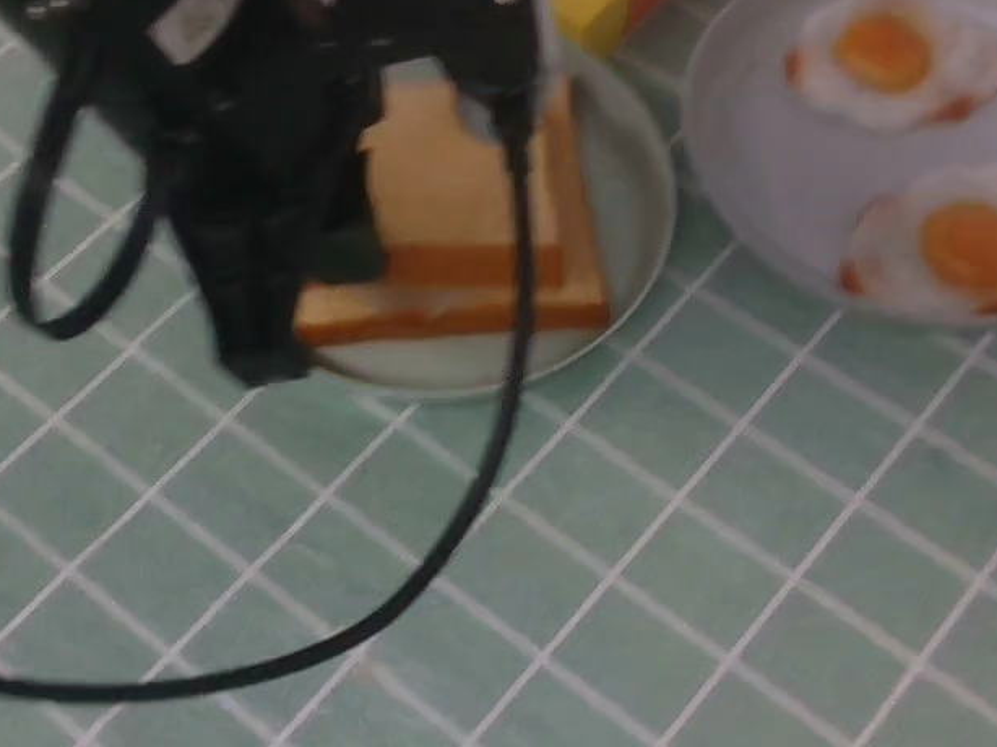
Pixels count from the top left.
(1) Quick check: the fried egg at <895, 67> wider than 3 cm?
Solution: Yep
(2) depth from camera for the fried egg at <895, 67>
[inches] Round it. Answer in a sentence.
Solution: Seen from the camera, the fried egg at <895, 67> lies at a depth of 24 in.
